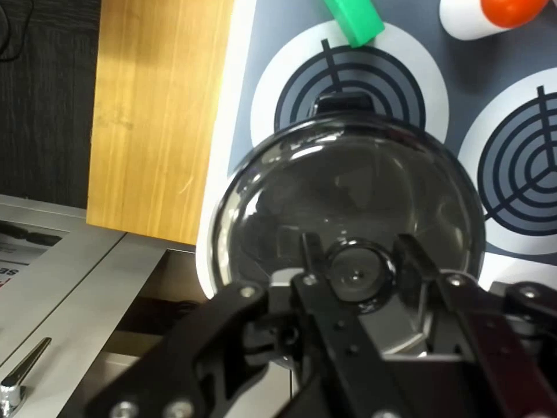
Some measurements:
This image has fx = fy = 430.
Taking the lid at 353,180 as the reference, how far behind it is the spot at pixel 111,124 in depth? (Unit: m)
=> 0.578 m
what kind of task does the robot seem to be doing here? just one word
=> cooking
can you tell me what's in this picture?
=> a black gripper is reaching over the knob of a clear glass lid, next to a toy-like stovetop with round burner patterns, a wooden board, a green object and a white and orange one.
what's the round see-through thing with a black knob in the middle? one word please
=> lid
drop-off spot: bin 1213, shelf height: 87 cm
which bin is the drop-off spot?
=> the drop-off spot is bin 1213.
